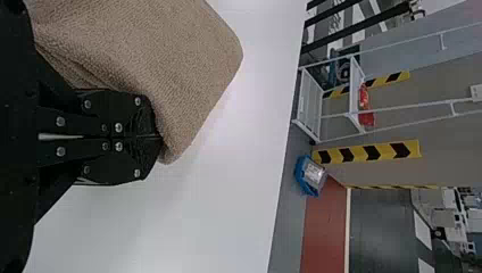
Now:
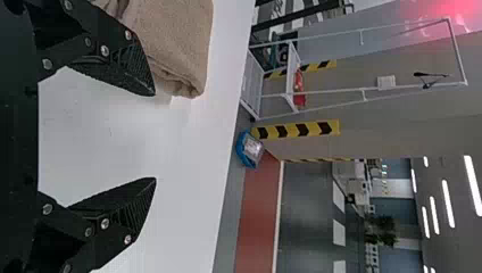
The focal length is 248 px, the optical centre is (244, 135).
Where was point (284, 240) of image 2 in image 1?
out of view
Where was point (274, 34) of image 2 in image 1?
[333, 51]
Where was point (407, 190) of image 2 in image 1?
out of view
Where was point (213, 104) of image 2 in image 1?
[252, 131]
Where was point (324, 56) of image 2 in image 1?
[395, 67]
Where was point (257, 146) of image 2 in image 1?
[319, 171]
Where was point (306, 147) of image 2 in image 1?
[378, 172]
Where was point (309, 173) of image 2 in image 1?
[383, 201]
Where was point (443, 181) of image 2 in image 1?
out of view
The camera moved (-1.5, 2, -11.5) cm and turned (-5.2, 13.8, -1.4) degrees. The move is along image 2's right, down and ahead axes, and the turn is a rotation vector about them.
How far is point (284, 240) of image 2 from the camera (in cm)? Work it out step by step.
In image 1: out of view, so can't triangulate
Depth by eye ≈ 311.8 cm
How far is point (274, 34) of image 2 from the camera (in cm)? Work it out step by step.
In image 1: (333, 51)
Lens distortion: small
Corrected for the turn = (333, 51) rotated by (5.2, -13.8, 1.4) degrees = (274, 32)
Parallax in y = 32 - 34 = -2 px, too small to triangulate
Depth by eye ≈ 275.4 cm
